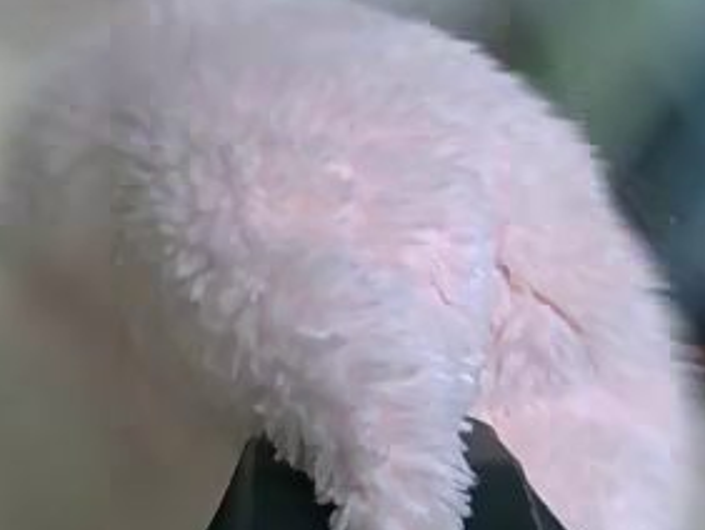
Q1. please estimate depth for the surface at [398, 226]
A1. Estimated at 3.6 inches.

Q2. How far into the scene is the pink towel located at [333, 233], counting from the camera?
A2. Roughly 3.4 inches.

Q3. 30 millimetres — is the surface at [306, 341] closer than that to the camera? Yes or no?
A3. No

